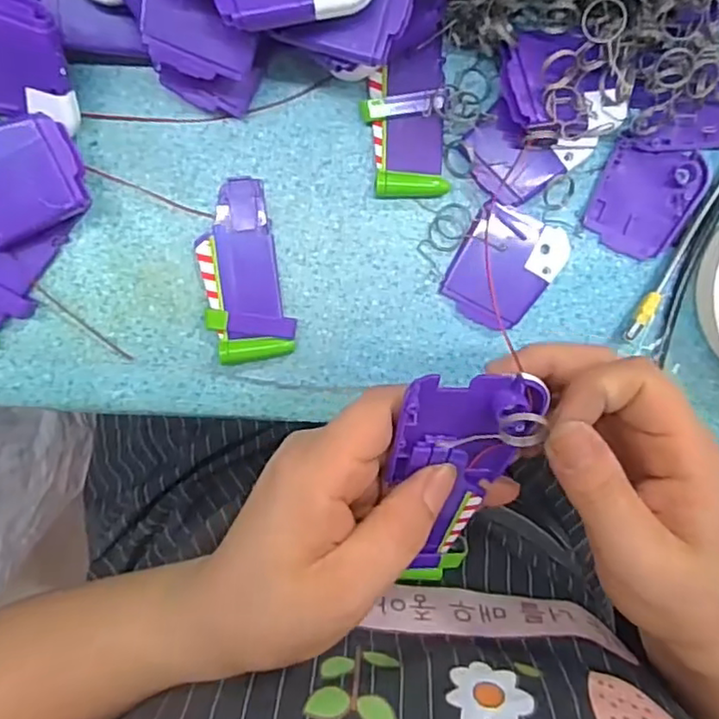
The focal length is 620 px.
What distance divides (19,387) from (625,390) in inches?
11.34

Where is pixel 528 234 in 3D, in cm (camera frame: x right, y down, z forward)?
(8.9, -6.7, 31.8)

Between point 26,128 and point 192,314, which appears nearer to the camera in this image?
point 26,128

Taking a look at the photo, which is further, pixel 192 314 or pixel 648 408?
pixel 192 314

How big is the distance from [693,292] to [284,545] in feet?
0.83

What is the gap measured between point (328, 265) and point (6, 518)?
556 mm

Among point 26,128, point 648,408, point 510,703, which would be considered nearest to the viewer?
point 648,408

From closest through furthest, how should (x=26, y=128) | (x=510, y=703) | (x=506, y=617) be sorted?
(x=510, y=703) → (x=26, y=128) → (x=506, y=617)

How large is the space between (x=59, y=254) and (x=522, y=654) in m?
0.29

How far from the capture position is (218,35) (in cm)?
26.3

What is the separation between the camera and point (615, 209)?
320mm

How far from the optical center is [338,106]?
0.31m

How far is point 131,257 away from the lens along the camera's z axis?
12.59 inches

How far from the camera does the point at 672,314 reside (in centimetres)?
32.6

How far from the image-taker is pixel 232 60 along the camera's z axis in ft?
0.88

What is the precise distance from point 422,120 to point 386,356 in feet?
0.40

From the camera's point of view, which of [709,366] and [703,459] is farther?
[709,366]

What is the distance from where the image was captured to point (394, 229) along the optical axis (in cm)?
32.2

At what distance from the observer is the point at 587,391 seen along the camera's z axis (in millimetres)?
221

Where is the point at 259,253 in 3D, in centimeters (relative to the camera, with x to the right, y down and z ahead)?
(-4.9, -5.5, 31.5)

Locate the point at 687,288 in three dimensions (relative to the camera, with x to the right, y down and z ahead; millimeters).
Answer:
(177, -39, 323)

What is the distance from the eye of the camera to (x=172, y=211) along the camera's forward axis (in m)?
0.32

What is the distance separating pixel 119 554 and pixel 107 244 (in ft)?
0.85
